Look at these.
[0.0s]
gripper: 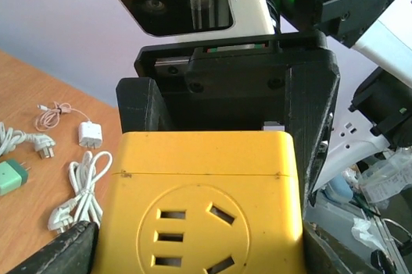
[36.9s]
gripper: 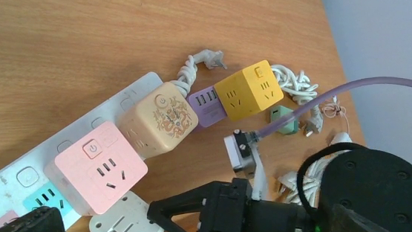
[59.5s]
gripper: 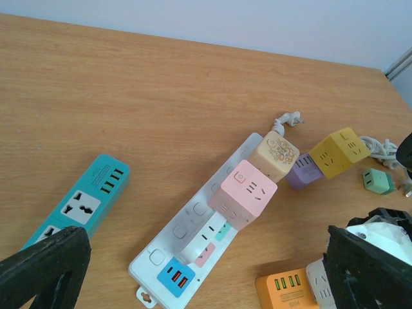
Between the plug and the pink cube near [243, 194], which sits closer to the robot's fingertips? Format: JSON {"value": "pink cube"}
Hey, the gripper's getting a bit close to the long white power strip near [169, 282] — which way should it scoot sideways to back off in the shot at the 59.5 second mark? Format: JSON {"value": "right"}
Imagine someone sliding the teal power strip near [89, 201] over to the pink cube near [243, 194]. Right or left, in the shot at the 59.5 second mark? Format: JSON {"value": "right"}
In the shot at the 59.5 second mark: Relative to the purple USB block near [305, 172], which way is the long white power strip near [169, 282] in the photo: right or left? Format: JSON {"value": "left"}
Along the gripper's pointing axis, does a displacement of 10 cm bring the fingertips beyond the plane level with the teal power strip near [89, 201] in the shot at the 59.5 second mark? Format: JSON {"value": false}
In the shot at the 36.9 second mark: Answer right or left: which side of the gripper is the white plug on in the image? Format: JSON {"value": "left"}
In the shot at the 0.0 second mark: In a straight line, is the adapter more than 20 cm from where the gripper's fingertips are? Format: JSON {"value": true}
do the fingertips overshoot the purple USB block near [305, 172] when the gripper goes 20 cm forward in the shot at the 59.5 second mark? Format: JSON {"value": false}
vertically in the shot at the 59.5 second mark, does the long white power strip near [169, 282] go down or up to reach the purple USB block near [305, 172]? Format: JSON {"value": "up"}
